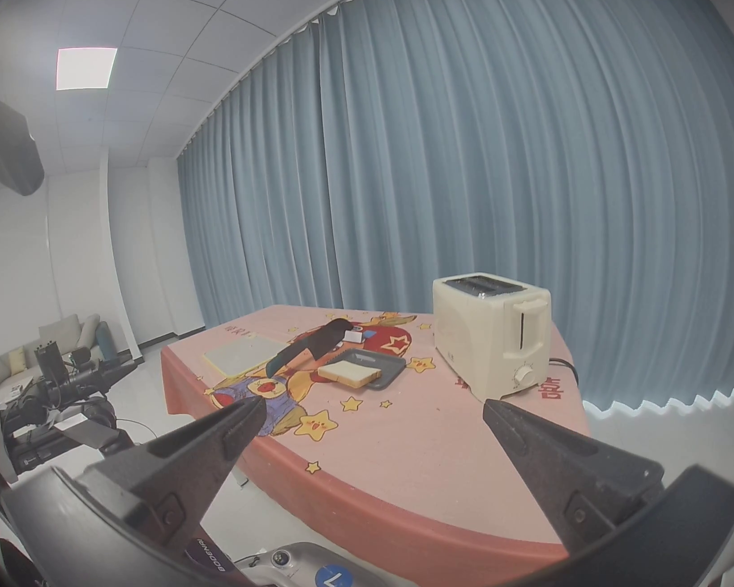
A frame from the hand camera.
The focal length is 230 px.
Prompt: Would you say the surface at (583, 253) is behind the surface at (352, 400), depth-wise, from the camera's view?
Response: yes

Prompt: From the camera, how far is the surface at (554, 170)? Give it in millimetres. Answer in a sentence.
Response: The surface at (554, 170) lies at roughly 777 millimetres from the camera.

Prompt: Distance from camera to the surface at (272, 104): does it exceed 1000 millimetres?
Response: yes

Prompt: What's the distance from my viewpoint to the surface at (269, 473)? Give it in millimetres. Answer in a sentence.
Response: The camera is separated from the surface at (269, 473) by 305 millimetres.

Prompt: Depth reading at the surface at (437, 378)? Give it in millimetres. Answer in a sentence.
Response: Relative to the camera, the surface at (437, 378) sits at a depth of 406 millimetres.

Prompt: Estimate the distance that separates the surface at (583, 253) and the surface at (554, 170). Give it in millimetres. Answer in a sentence.
Response: In the real scene, the surface at (583, 253) and the surface at (554, 170) are separated by 400 millimetres, point to point.

Prompt: what depth is the surface at (398, 374) at
Give it in millimetres. Answer in a sentence.
Response: The picture puts the surface at (398, 374) at a depth of 438 millimetres.

